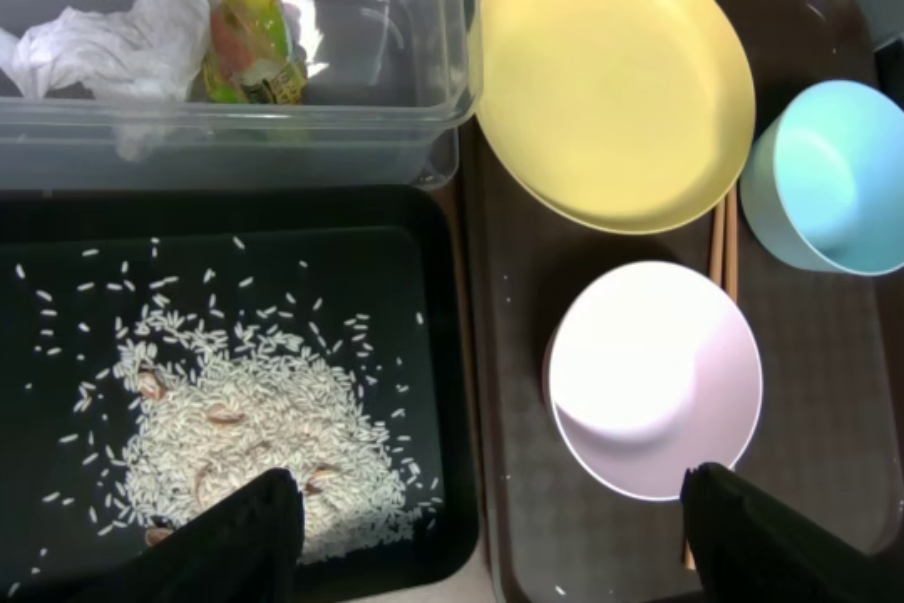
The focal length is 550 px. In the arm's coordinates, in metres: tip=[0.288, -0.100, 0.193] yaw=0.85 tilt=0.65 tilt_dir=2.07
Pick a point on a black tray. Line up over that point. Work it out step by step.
Black tray: pixel (367, 233)
Where the gripper would land: (389, 419)
Error right in the image ≈ -0.016 m
Error up in the image ≈ 0.099 m
Image right, in the arm's axes = (cos(yaw), sin(yaw)) = (cos(0.85), sin(0.85)) = (0.660, 0.751)
Image up, in the arm's axes = (-sin(yaw), cos(yaw)) = (-0.751, 0.660)
Move = error right × image right + error up × image up = -0.016 × (0.660, 0.751) + 0.099 × (-0.751, 0.660) = (-0.085, 0.053) m
New position = tip + move = (0.288, -0.100) + (-0.085, 0.053) = (0.203, -0.047) m
Length of the move = √((-0.085)² + 0.053²) = 0.100 m
Already lined up (within 0.02 m)? 0.100 ≥ 0.02, so no
